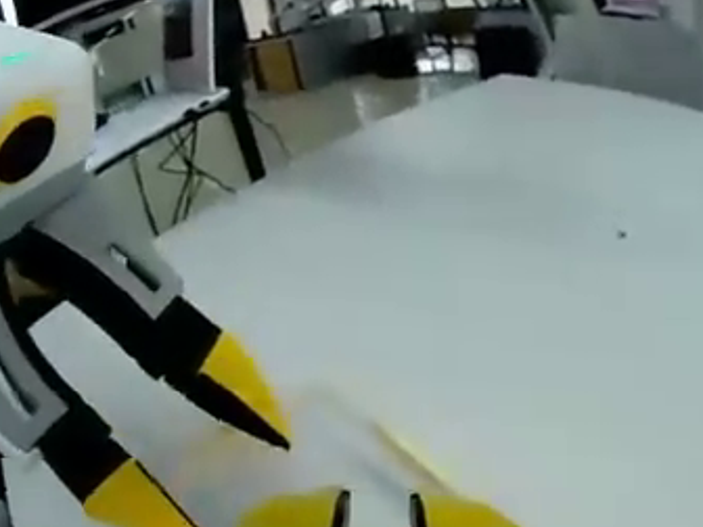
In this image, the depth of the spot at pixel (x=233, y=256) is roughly 500mm.
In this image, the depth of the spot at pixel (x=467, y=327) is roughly 330mm.
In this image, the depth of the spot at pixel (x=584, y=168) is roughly 517mm.
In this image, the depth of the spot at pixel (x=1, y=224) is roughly 106mm.
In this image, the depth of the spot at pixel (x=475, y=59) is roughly 4064mm.
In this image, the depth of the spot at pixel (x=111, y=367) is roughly 381mm.
